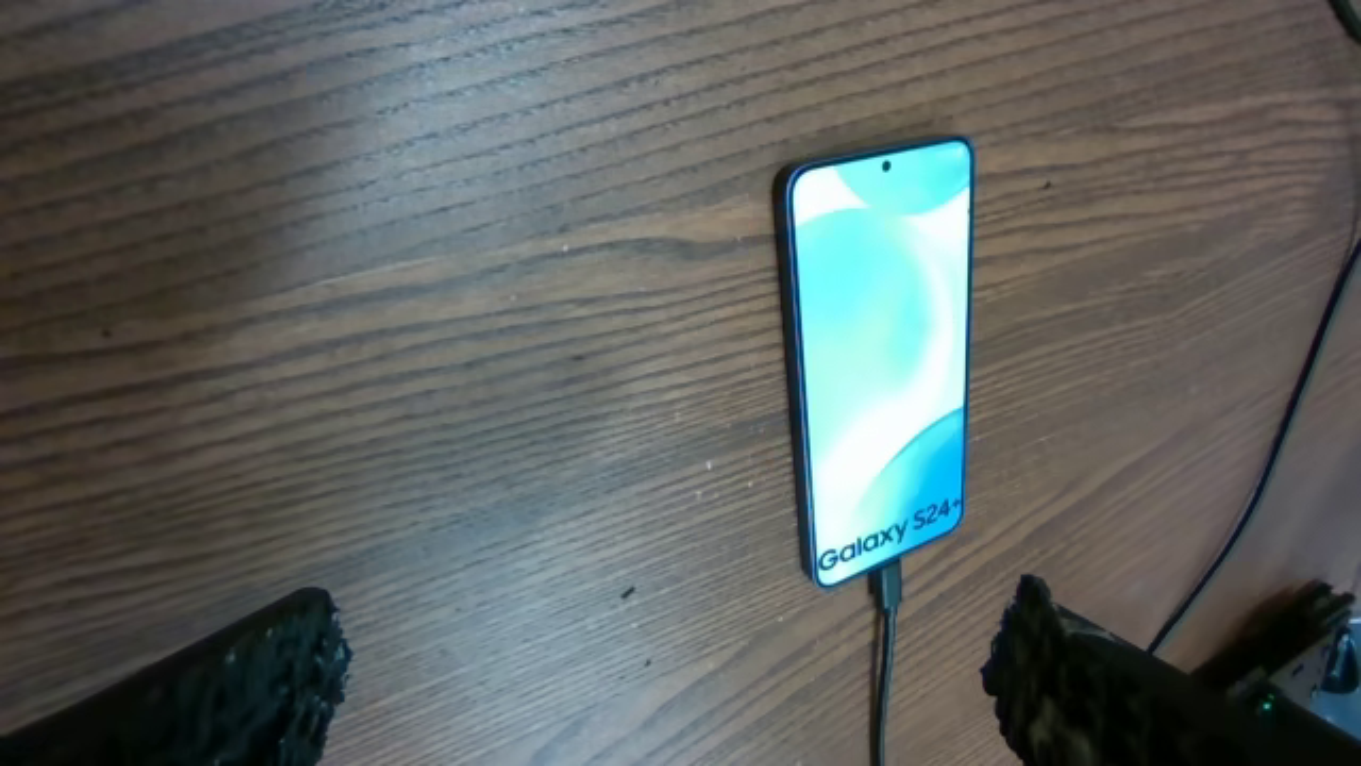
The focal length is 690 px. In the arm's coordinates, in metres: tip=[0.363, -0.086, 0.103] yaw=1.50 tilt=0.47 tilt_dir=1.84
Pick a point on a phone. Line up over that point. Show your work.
Phone: pixel (872, 205)
Where the gripper would land: (501, 393)
Gap right in the picture ≈ 0.118 m
Gap up in the picture ≈ 0.050 m
Picture right, in the arm's axes = (cos(yaw), sin(yaw)) = (cos(1.50), sin(1.50)) = (0.071, 0.997)
Picture up, in the arm's axes = (-sin(yaw), cos(yaw)) = (-0.997, 0.071)
Move = gap right × picture right + gap up × picture up = 0.118 × (0.071, 0.997) + 0.050 × (-0.997, 0.071) = (-0.041, 0.121) m
New position = tip + move = (0.363, -0.086) + (-0.041, 0.121) = (0.322, 0.035) m
Length of the move = √((-0.041)² + 0.121²) = 0.128 m
Already lined up (within 0.02 m)? 0.128 ≥ 0.02, so no
